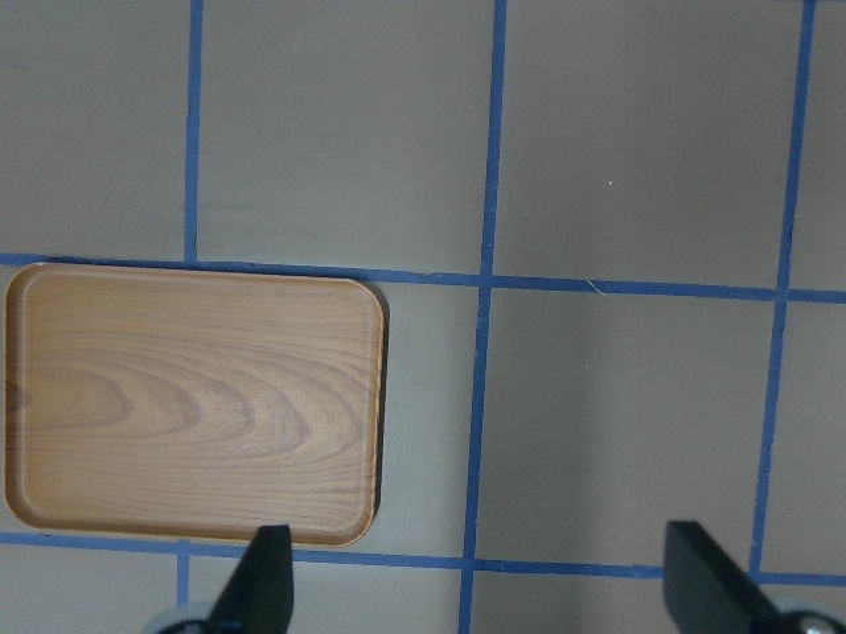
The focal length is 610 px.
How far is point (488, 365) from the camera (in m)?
0.509
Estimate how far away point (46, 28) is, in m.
0.492
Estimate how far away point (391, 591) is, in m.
0.524
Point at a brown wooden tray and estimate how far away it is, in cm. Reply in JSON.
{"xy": [192, 403], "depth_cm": 51.2}
